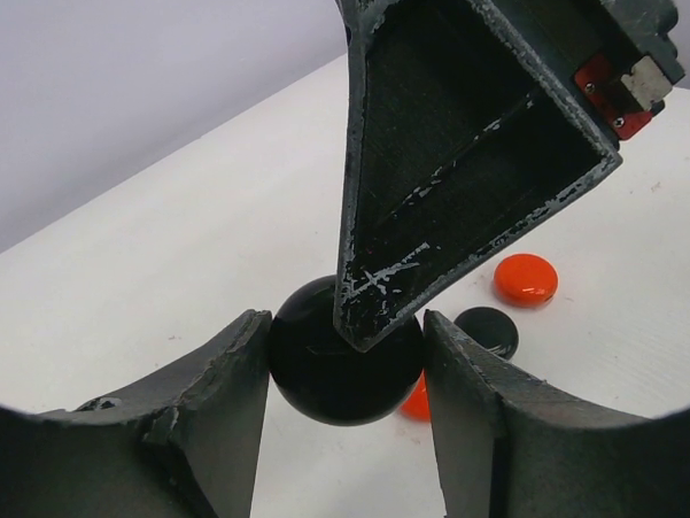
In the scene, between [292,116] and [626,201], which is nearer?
[626,201]

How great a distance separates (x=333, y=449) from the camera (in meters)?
0.31

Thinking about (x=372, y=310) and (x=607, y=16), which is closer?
(x=607, y=16)

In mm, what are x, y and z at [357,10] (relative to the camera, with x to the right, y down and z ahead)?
(3, -54, 99)

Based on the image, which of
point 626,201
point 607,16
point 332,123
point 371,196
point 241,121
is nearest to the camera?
point 607,16

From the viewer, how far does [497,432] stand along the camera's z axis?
72 mm

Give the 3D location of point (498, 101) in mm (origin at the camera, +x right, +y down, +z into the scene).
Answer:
(35, -36, 103)

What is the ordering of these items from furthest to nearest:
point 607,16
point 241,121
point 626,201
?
point 241,121 > point 626,201 > point 607,16

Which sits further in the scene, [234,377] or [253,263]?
[253,263]

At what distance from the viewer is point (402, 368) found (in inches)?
5.25

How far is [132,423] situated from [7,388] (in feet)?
1.43

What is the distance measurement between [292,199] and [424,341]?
395mm

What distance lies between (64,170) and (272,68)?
34.1 cm

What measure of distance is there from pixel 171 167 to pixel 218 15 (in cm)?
22.2

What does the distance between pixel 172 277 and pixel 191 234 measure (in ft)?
0.20

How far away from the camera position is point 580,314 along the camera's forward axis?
348 millimetres

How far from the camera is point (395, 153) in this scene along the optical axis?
0.11m

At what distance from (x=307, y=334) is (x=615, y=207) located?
0.40m

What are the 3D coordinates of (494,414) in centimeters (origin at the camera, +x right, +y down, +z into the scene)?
(2.5, 2.6, 7.4)

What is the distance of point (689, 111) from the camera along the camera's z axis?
508 mm

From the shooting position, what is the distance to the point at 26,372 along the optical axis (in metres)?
0.40

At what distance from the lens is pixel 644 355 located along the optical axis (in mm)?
316

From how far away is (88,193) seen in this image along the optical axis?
23.60 inches
